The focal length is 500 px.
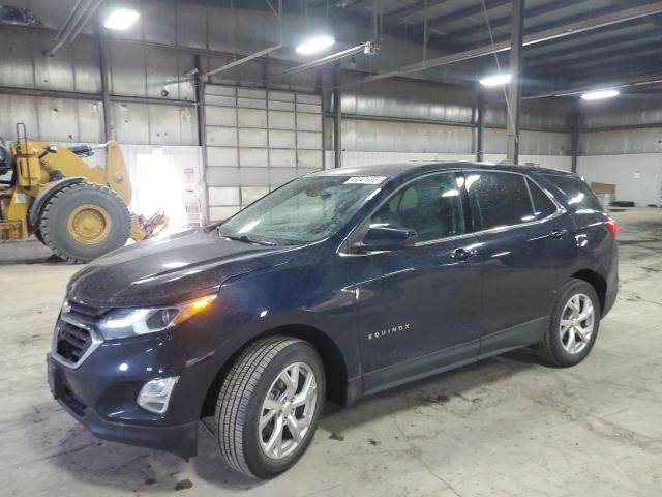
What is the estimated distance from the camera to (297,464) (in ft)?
7.93

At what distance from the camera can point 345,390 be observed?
2.50 m

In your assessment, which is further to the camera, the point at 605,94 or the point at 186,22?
the point at 605,94

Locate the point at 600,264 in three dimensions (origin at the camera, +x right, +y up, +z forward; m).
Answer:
(2.01, -0.12, 3.70)

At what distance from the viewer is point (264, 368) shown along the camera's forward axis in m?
2.19

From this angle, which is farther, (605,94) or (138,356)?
(605,94)

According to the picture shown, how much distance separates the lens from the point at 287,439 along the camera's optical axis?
7.82ft

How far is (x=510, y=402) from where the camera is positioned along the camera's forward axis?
3.09 m

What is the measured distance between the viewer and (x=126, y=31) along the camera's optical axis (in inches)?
494

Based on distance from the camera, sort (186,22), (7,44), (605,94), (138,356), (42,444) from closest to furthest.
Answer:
(138,356) → (42,444) → (7,44) → (186,22) → (605,94)

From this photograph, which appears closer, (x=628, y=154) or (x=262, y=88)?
(x=262, y=88)

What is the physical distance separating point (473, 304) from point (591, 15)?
1372 centimetres

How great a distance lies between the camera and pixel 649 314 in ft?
16.8

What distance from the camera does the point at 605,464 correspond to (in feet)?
7.89

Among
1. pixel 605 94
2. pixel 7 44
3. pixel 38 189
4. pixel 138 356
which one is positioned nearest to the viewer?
pixel 138 356

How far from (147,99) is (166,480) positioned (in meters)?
12.5

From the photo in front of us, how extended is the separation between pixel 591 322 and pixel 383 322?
204cm

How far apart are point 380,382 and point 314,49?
9.90 m

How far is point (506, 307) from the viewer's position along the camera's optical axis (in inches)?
124

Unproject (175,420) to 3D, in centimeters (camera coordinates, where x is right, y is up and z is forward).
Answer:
(-65, -71, 205)

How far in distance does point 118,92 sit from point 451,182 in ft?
39.4

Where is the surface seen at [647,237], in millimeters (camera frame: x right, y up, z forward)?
(7429, 255, 11656)

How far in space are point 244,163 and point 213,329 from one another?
43.2 ft
